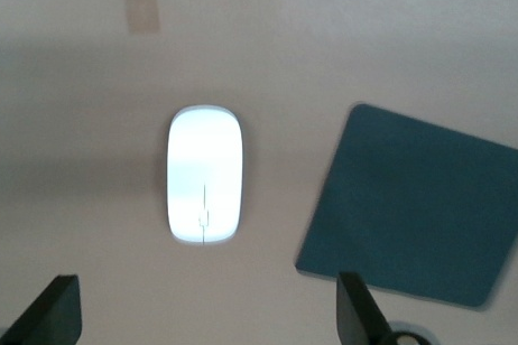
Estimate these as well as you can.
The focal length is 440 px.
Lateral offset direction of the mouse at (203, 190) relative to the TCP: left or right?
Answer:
Left.
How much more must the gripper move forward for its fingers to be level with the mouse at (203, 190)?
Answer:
17.8cm.
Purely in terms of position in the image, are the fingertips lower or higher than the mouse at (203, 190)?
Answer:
Lower.
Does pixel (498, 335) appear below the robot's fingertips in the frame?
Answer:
Yes.
